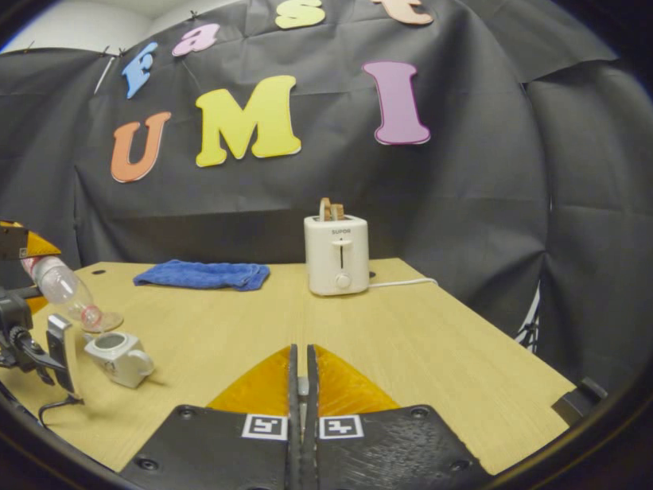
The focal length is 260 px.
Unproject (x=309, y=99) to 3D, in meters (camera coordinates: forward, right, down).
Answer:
(0.649, -0.041, -0.497)

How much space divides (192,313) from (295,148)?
1.856ft

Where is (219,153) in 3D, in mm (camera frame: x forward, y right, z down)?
(726, -346, -340)

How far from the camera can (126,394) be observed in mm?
165

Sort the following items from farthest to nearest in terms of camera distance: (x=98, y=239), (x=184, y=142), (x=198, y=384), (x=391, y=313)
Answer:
(x=98, y=239), (x=184, y=142), (x=391, y=313), (x=198, y=384)

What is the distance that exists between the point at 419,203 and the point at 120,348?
750mm

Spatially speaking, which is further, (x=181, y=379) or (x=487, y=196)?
(x=487, y=196)

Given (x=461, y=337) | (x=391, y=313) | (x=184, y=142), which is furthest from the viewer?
(x=184, y=142)

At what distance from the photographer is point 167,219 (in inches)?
29.78

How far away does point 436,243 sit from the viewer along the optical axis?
2.325 ft

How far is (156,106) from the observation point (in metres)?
0.715

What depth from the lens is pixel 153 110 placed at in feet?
2.356

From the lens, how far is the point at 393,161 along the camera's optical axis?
0.656m

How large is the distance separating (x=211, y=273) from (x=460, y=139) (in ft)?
2.694

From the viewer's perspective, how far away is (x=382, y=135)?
0.628 meters

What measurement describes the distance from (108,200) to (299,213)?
82.4cm

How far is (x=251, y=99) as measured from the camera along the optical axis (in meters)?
0.676

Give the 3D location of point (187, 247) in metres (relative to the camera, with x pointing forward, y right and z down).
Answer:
(0.777, -0.474, 0.015)

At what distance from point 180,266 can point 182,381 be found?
520 mm

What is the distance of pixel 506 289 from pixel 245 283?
75.4cm

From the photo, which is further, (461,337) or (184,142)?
(184,142)

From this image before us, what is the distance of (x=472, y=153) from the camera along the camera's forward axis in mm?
602
